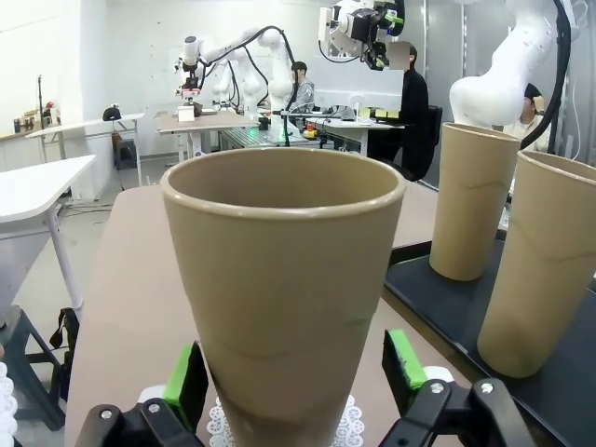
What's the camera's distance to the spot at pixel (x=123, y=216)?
roughly 479 mm
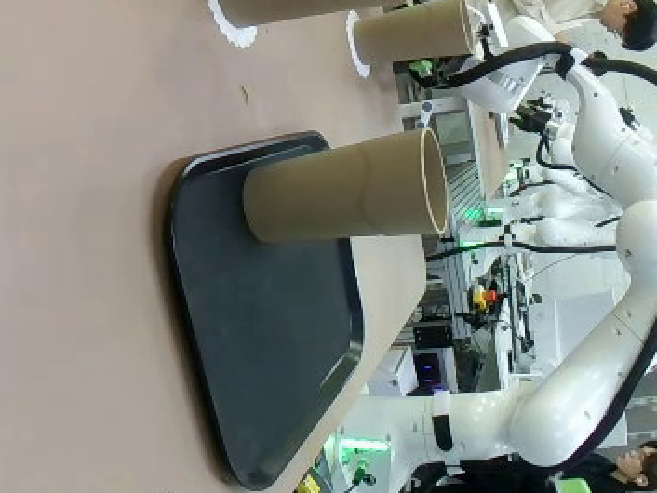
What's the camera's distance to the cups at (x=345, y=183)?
roughly 517 mm
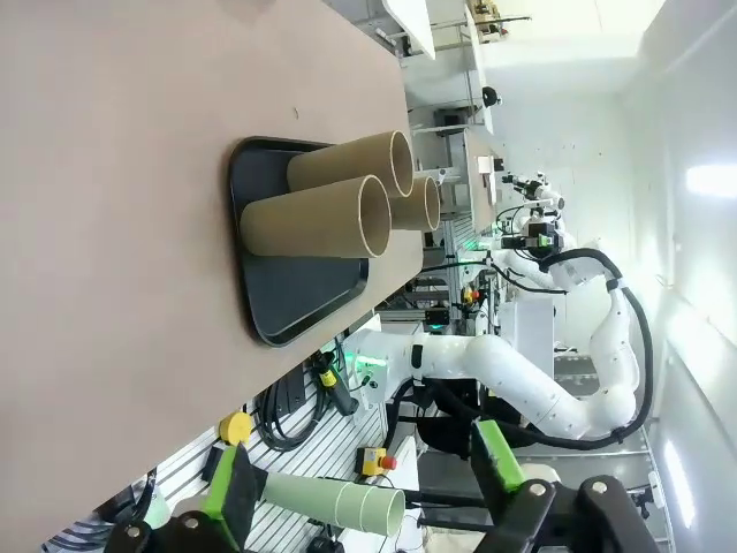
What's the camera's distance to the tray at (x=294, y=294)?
roughly 562 mm
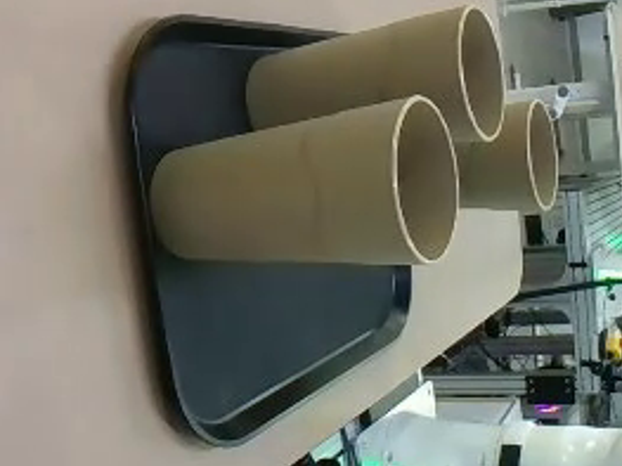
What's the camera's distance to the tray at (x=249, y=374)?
roughly 554 mm
